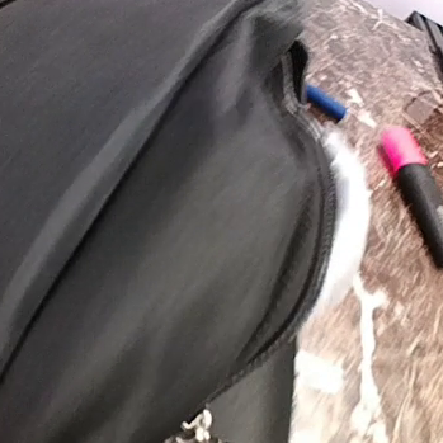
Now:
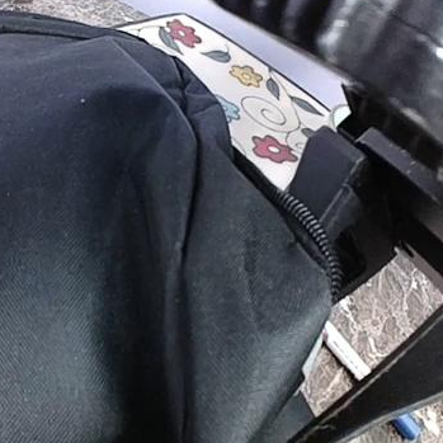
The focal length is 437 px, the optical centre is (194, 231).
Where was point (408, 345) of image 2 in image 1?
moved
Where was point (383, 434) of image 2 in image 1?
[314, 116]
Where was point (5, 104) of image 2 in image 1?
out of view
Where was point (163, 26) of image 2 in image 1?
out of view
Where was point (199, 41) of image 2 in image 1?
out of view
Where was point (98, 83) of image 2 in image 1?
out of view
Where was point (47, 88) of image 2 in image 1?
out of view
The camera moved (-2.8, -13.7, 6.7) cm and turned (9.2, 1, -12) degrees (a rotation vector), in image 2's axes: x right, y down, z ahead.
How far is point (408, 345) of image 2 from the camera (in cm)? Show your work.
Same point in image 1: it moved, so can't triangulate
Estimated depth ~ 9.1 cm
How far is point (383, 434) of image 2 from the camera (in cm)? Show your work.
Same point in image 1: (314, 116)
Lens distortion: too large to triangulate
Estimated depth ~ 22.6 cm
